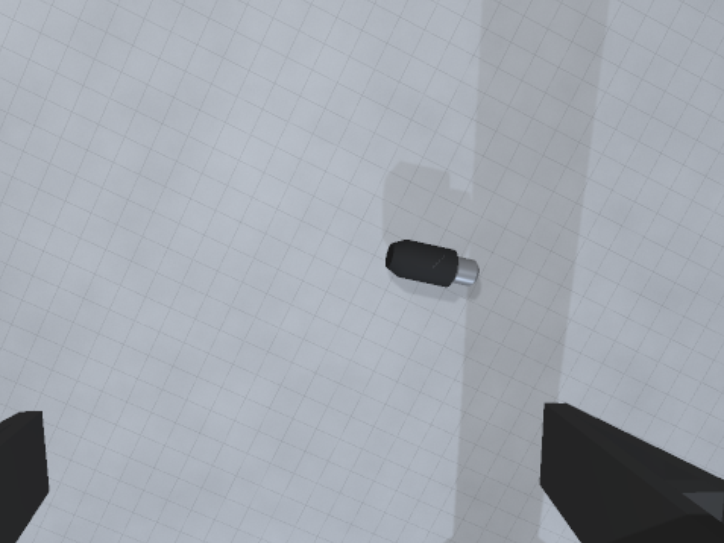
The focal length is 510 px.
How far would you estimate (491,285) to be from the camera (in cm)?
30.0

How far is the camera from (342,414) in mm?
297

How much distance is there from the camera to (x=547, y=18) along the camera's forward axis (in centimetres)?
28.0

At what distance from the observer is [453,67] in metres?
0.275

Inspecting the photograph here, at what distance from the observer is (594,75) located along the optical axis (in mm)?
290

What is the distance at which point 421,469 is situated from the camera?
0.311 meters

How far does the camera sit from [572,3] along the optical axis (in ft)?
0.923

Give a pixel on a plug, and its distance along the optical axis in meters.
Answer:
[430, 264], 0.270 meters

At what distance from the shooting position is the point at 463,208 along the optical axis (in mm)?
289
